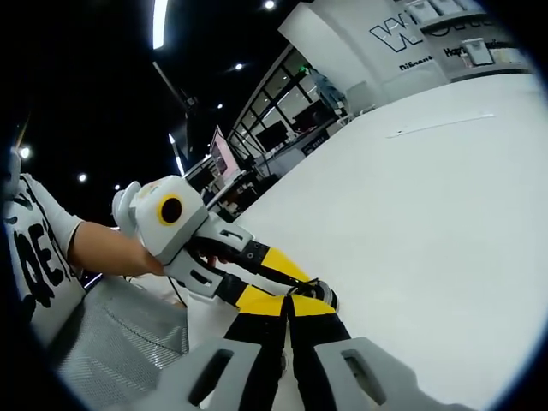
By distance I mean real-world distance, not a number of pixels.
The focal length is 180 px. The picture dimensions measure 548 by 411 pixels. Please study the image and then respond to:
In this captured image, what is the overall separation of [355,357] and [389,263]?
110 millimetres

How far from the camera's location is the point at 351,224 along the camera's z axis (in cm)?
21.3

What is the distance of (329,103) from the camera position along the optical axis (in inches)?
76.73

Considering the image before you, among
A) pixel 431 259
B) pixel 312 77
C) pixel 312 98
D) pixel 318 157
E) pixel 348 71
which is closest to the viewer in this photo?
pixel 431 259

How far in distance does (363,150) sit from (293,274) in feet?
1.249

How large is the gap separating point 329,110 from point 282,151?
2.857ft

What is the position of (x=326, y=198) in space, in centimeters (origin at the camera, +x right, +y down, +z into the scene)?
(8.1, -2.1, 32.1)

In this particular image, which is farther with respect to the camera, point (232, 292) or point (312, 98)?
point (312, 98)

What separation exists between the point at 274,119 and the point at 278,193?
12.572ft

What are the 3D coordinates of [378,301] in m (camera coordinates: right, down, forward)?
(0.074, 0.070, 0.110)

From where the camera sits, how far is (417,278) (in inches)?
3.97

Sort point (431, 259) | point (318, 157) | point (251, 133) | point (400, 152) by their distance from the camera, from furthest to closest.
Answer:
point (251, 133)
point (318, 157)
point (400, 152)
point (431, 259)

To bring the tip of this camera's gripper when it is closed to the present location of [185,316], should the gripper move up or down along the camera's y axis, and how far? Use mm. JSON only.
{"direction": "down", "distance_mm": 153}

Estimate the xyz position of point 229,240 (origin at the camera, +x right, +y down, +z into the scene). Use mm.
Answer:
(-51, 29, 168)

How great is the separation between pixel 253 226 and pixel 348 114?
7.190ft

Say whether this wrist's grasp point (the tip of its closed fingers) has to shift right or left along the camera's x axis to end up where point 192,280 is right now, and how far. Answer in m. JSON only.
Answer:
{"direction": "left", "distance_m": 0.084}

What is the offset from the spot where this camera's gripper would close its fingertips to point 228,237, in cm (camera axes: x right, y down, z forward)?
(-5.6, -3.5, 4.5)

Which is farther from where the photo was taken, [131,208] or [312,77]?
[312,77]

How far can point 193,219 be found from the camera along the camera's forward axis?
0.160 metres

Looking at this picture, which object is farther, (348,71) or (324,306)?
(348,71)

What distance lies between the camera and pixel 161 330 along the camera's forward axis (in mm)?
206

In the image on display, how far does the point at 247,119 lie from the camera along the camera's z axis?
4248mm

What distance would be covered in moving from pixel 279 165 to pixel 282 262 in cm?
235.7

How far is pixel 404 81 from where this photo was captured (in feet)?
2.181

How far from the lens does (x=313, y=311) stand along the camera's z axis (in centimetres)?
8.4

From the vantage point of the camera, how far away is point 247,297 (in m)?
0.129

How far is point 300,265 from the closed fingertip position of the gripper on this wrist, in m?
0.089
